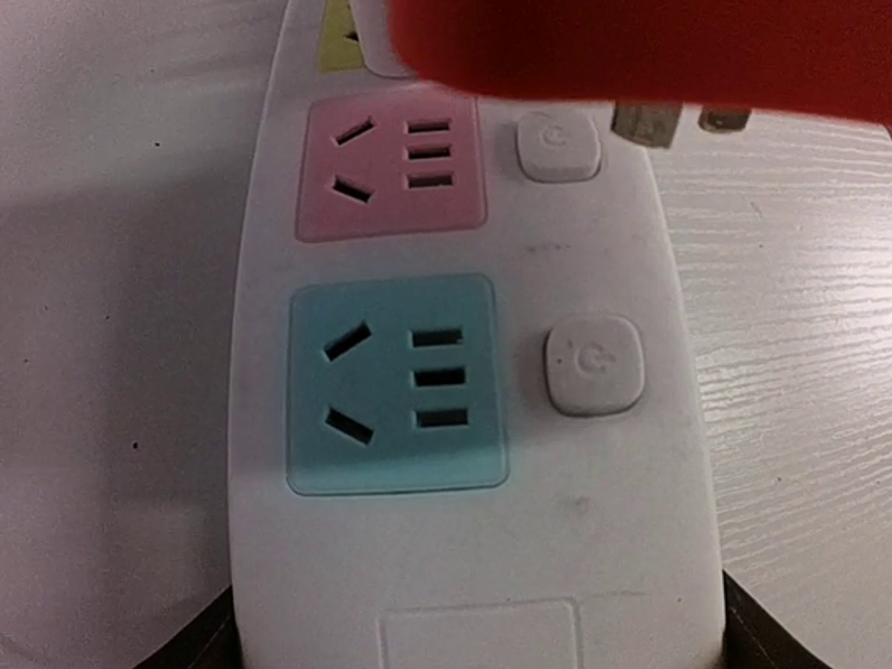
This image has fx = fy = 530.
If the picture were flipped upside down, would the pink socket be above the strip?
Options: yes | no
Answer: no
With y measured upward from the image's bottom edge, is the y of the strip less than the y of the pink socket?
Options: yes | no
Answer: yes
